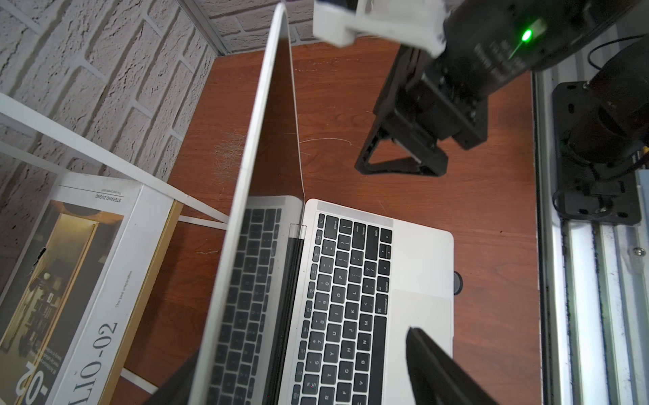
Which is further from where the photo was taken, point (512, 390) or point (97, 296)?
point (512, 390)

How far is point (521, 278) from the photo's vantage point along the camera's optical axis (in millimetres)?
294

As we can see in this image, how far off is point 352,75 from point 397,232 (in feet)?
1.091

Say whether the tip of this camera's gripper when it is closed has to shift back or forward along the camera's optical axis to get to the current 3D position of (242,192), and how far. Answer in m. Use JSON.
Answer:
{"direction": "back", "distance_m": 0.033}

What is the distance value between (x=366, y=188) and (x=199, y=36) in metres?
0.593

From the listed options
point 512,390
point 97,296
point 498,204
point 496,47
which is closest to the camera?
point 496,47

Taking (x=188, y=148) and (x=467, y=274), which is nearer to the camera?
(x=467, y=274)

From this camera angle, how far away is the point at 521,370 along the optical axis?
0.269 m

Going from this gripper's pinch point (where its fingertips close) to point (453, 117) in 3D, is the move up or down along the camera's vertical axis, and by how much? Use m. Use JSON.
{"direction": "up", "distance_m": 0.107}

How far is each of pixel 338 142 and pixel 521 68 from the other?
0.308 meters

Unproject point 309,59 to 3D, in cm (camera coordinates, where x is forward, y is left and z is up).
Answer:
(52.0, 2.5, 31.6)

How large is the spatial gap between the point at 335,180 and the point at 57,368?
1.267 feet

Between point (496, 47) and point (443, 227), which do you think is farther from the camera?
point (443, 227)

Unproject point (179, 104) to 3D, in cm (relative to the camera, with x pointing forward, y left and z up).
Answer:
(56.4, 35.0, 23.9)

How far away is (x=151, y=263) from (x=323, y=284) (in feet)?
0.665

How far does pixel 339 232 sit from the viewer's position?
0.942 ft

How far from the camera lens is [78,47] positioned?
392mm

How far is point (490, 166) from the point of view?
1.133 feet

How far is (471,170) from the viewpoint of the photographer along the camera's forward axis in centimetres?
35.1

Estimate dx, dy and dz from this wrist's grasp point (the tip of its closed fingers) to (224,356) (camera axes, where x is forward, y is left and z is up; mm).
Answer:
(-24, 30, 7)

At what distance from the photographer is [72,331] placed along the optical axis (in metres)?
0.221

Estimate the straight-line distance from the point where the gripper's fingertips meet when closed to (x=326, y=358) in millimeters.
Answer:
190

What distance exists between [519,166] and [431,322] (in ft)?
0.827

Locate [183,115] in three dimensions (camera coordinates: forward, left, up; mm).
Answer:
(577, 348, 219)

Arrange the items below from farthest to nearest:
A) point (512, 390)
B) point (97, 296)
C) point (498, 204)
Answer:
point (498, 204) > point (512, 390) > point (97, 296)

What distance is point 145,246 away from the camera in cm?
26.0

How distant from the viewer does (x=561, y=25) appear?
0.120 meters
